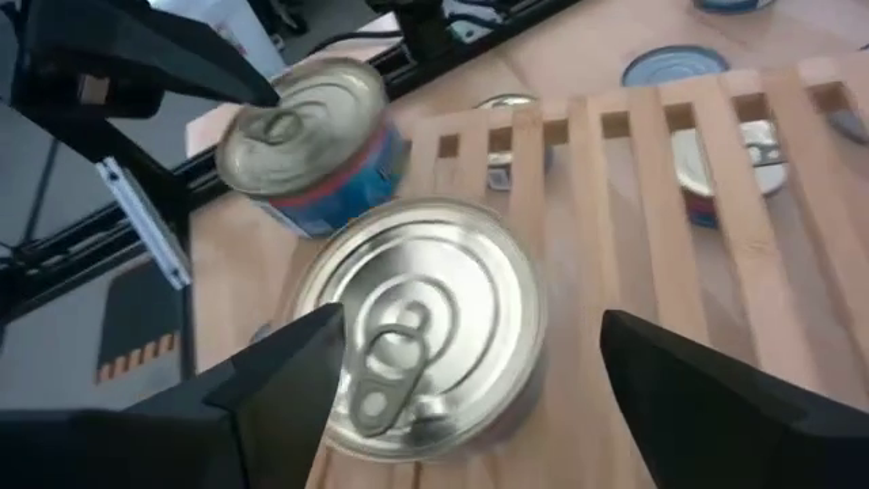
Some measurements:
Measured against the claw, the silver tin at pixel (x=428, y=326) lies left.
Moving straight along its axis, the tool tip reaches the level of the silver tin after 2 centimeters.
